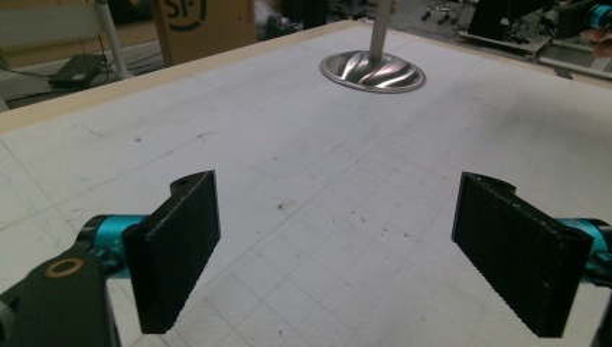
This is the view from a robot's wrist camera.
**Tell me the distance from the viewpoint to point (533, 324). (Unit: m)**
Around 0.069 meters.

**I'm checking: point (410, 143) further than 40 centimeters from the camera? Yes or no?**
no

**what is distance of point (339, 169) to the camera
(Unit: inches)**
10.5 inches from the camera.

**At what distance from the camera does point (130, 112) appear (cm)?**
Point (130, 112) sits about 32.3 centimeters away.

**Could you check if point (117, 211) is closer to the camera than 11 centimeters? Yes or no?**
no

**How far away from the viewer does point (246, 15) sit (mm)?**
Maybe 1668 millimeters.

